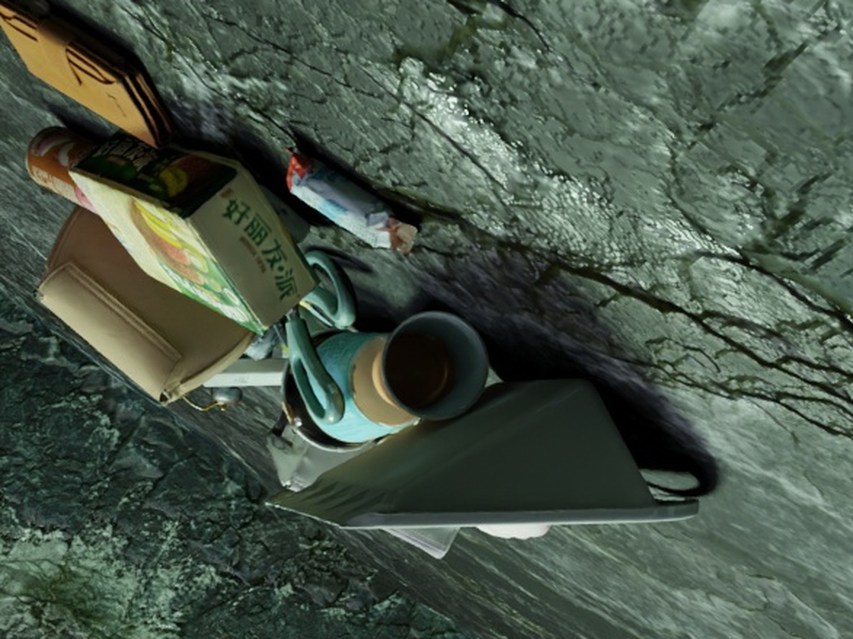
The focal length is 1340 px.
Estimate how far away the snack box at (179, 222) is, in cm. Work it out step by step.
Edges: (117, 135), (278, 321)
Actual size ≈ 19.0 cm
Size in the image = √((278 - 117)² + (321 - 135)²) = 246 px
Depth = focal length · actual size / size in the image = 1340 · 19.0 / 246 = 103.5 cm
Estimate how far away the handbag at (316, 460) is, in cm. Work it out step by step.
Edges: (264, 441), (457, 533)
Actual size ≈ 22.7 cm
Size in the image = √((457 - 264)² + (533 - 441)²) = 214 px
Depth = focal length · actual size / size in the image = 1340 · 22.7 / 214 = 142.1 cm
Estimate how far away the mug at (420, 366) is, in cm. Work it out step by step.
Edges: (379, 366), (489, 366)
Actual size ≈ 8.3 cm
Size in the image = 489 - 379 = 110 px
Depth = focal length · actual size / size in the image = 1340 · 8.3 / 110 = 101.1 cm
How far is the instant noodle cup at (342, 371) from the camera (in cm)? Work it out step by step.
Edges: (294, 421), (416, 421)
Actual size ≈ 10.4 cm
Size in the image = 416 - 294 = 122 px
Depth = focal length · actual size / size in the image = 1340 · 10.4 / 122 = 114.2 cm
